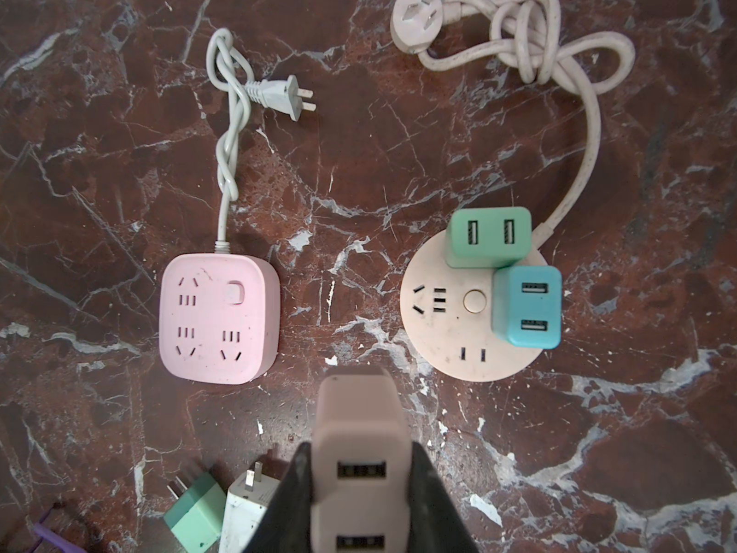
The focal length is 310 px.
Compare the point at (462, 215) with the point at (128, 347): which one is closer to the camera?
[A] the point at (462, 215)
[B] the point at (128, 347)
-> [A] the point at (462, 215)
between the point at (677, 41) and the point at (112, 161) which is further from camera
[A] the point at (677, 41)
[B] the point at (112, 161)
-> [B] the point at (112, 161)
Say the depth of the point at (409, 487).
[A] 0.044 m
[B] 0.079 m
-> [B] 0.079 m
What distance is the point at (96, 49) from the camera at?
[A] 0.634 m
[B] 0.155 m
[C] 0.313 m
-> [C] 0.313 m
What's the z-distance of the point at (197, 140) from the camera?
[A] 0.289 m
[B] 0.198 m
[C] 0.420 m
[D] 0.612 m
-> [A] 0.289 m
Please give distance of the point at (462, 215) from the point at (112, 161).
[A] 1.992 m
[B] 1.113 m
[C] 0.622 m
[D] 0.347 m
-> [D] 0.347 m
